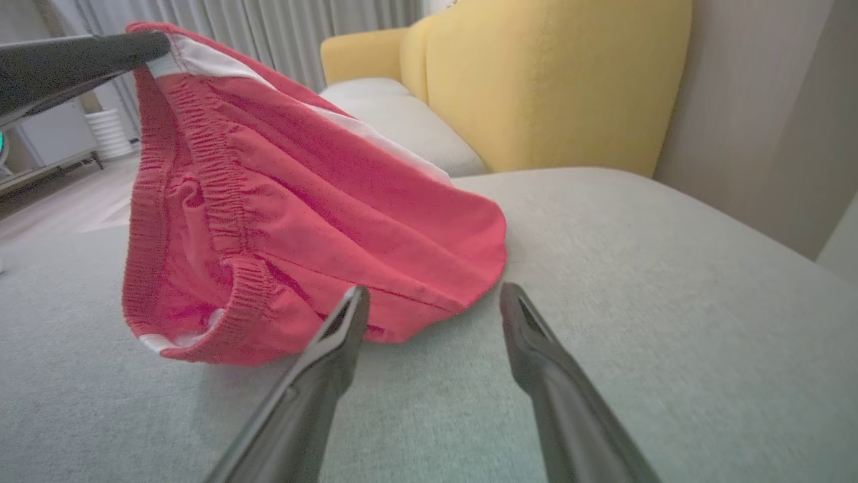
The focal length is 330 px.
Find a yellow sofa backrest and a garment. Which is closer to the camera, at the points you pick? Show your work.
Yellow sofa backrest: at (546, 76), depth ≈ 55.2 cm
Garment: at (290, 210), depth ≈ 17.8 cm
Depths: 17.8 < 55.2
Answer: garment
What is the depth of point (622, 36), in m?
0.52
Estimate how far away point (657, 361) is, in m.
0.20
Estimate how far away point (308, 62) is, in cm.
321.7
